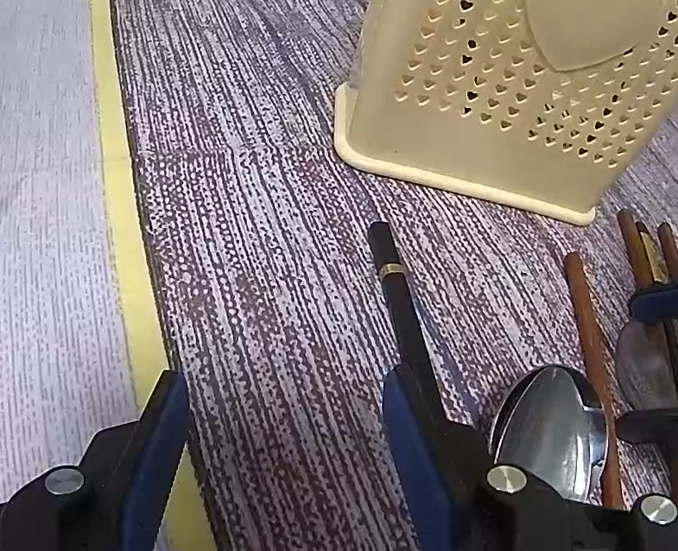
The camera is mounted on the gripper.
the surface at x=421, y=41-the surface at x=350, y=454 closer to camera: the surface at x=350, y=454
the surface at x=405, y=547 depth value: 12.9 cm
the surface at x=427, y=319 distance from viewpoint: 17.7 cm
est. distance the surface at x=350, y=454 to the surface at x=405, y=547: 3.1 cm
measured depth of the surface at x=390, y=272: 18.0 cm
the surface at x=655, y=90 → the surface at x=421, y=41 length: 9.8 cm
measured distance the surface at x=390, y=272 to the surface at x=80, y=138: 12.8 cm
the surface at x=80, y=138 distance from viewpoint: 18.3 cm
